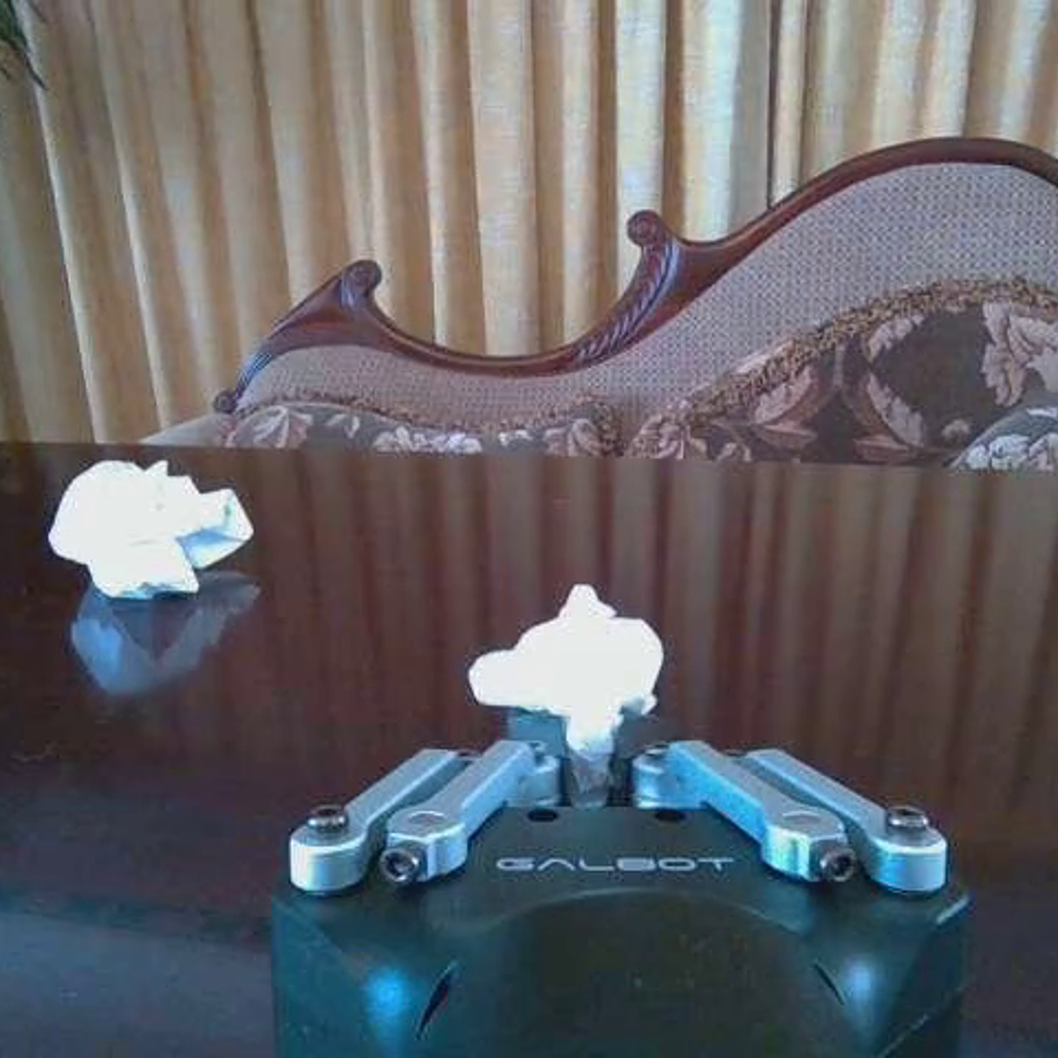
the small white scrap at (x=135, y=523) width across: 5.3 centimetres.
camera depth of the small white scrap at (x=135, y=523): 32.3 centimetres.
